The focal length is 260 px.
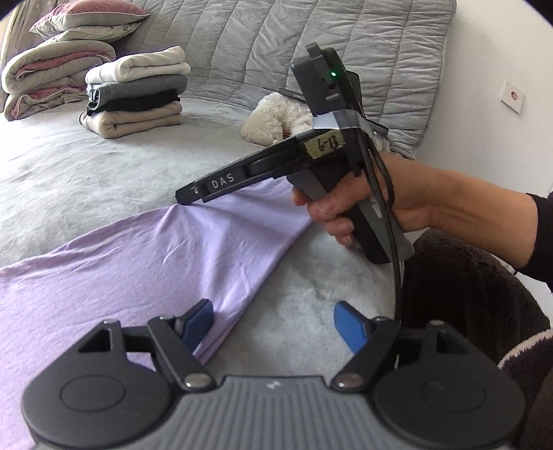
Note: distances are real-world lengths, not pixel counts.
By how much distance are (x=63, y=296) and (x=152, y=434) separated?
0.469 ft

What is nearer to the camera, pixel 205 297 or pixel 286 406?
pixel 286 406

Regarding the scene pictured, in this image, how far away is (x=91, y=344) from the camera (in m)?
0.072

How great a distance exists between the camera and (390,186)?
15.8 centimetres

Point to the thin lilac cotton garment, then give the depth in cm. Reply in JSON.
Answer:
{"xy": [145, 263], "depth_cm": 16.8}

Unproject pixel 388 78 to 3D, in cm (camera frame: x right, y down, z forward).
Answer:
(29.6, -42.3, 51.6)

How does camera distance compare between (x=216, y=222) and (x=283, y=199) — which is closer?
(x=216, y=222)

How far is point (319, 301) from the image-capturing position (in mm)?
183

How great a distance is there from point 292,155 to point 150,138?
352 millimetres

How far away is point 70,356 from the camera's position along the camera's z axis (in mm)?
57

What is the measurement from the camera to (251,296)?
0.557 feet

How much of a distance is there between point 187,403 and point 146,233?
0.569 ft

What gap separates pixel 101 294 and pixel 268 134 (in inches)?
15.99

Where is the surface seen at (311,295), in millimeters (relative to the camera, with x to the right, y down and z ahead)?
(29, 38, 186)

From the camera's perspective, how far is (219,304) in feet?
0.518

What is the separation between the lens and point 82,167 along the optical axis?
27.5 cm

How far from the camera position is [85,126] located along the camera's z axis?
1.344 feet

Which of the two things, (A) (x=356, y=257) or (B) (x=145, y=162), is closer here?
(A) (x=356, y=257)
